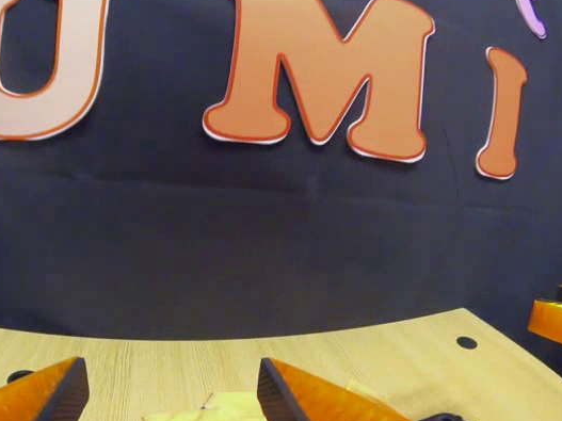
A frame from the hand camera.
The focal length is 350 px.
Checking: how far is the surface at (x=123, y=75) from my camera right now? No need to be exact.
Answer: approximately 38 cm
quick q: the surface at (x=95, y=306) farther from cam than the surface at (x=306, y=295)?
Answer: nope
I'm trying to tell which is farther from the camera, the surface at (x=86, y=96) or the surface at (x=379, y=45).
Answer: the surface at (x=379, y=45)
What distance is there between the surface at (x=150, y=220) and the surface at (x=86, y=96)? No need to be exact.
Answer: approximately 22 cm
What distance separates the surface at (x=150, y=220) from the camera? No need to be exact.
Answer: approximately 45 cm
Looking at this photo, what's the depth of the surface at (x=240, y=239)? No need to be exact.
Answer: approximately 50 cm
